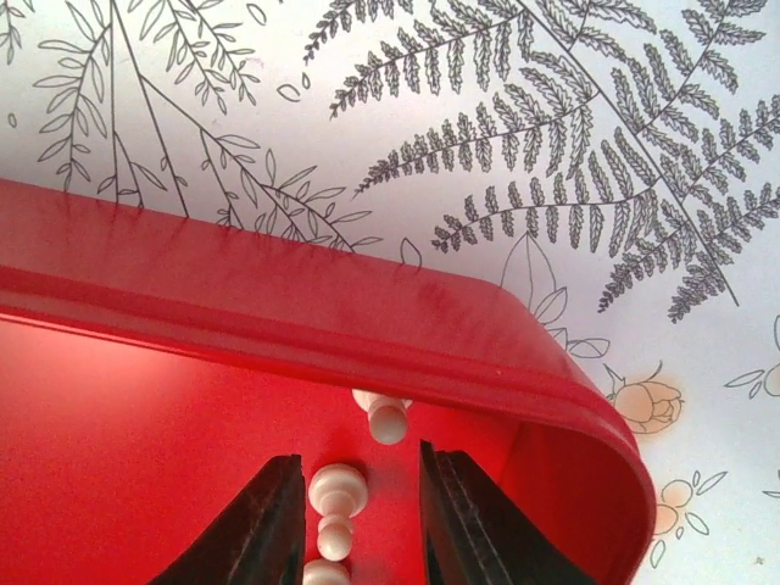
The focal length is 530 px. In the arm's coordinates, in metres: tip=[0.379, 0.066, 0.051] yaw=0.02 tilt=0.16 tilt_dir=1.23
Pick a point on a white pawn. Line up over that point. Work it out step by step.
White pawn: at (339, 494)
Where the gripper would land: (368, 425)
Gap right in the image ≈ -0.008 m
Gap up in the image ≈ -0.029 m
Image right, in the arm's axes = (cos(yaw), sin(yaw)) = (cos(0.02), sin(0.02)) = (1.000, 0.020)
Image up, in the arm's axes = (-sin(yaw), cos(yaw)) = (-0.020, 1.000)
Move = gap right × image right + gap up × image up = -0.008 × (1.000, 0.020) + (-0.029) × (-0.020, 1.000) = (-0.007, -0.029) m
Target = tip + move = (0.379, 0.066) + (-0.007, -0.029) = (0.372, 0.037) m
Length of the move = √((-0.007)² + (-0.029)²) = 0.030 m
Lined up to begin with (within 0.02 m)? 0.030 ≥ 0.02, so no
